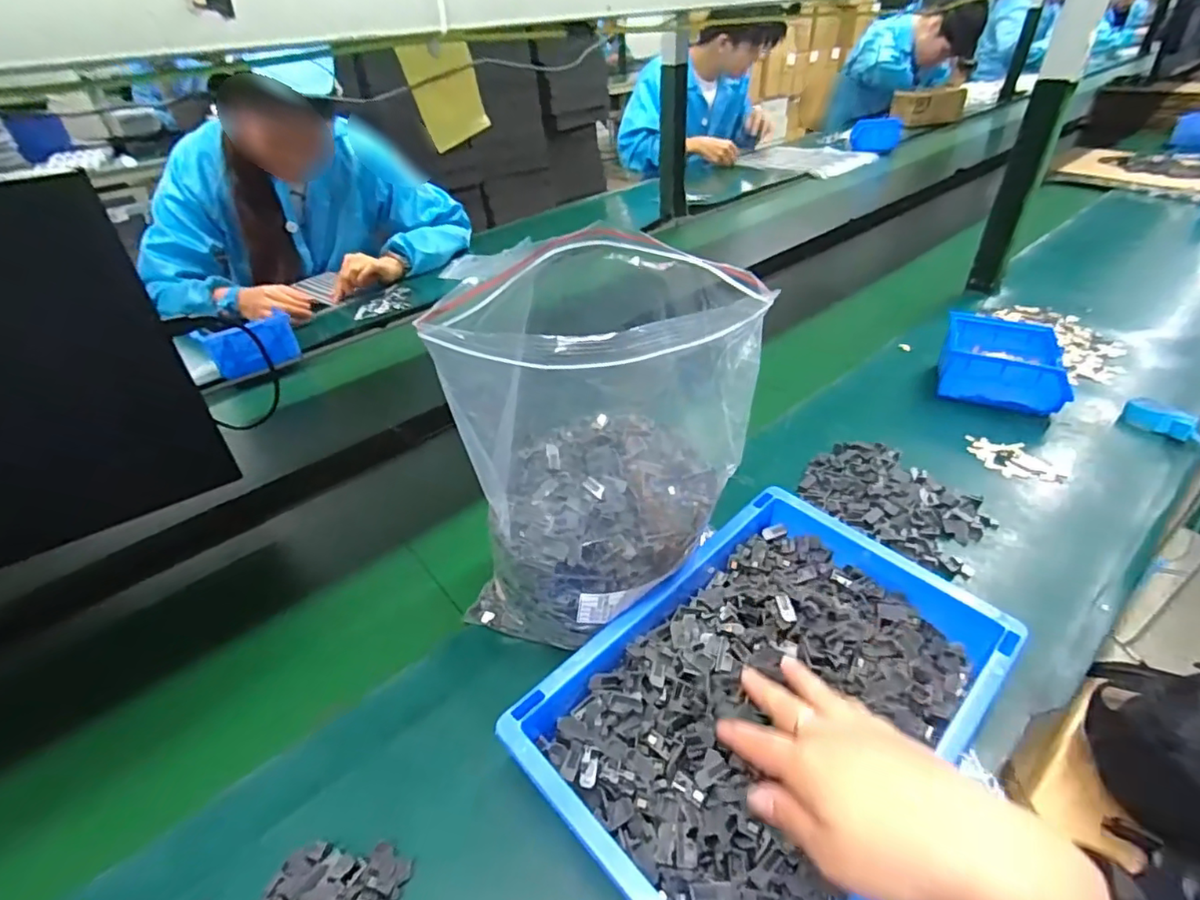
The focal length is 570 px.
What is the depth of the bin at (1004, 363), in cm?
71.3
